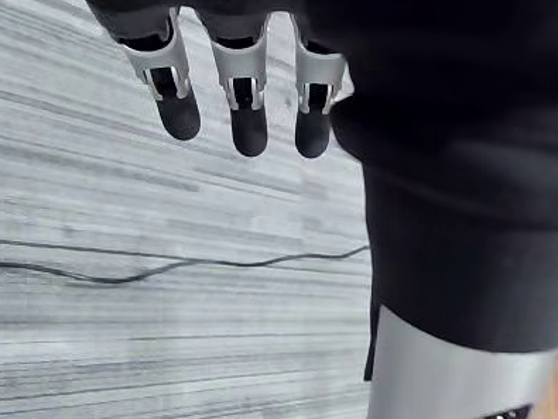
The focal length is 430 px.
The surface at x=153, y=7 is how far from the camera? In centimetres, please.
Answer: Roughly 9.4 centimetres
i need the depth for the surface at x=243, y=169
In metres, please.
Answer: Roughly 0.694 metres
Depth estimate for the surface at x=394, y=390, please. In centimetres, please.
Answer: Roughly 7.3 centimetres
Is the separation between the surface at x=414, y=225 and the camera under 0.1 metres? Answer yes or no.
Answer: Yes
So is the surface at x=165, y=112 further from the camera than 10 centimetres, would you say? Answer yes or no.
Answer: Yes
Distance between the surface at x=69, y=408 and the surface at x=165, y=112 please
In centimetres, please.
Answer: Roughly 46.3 centimetres
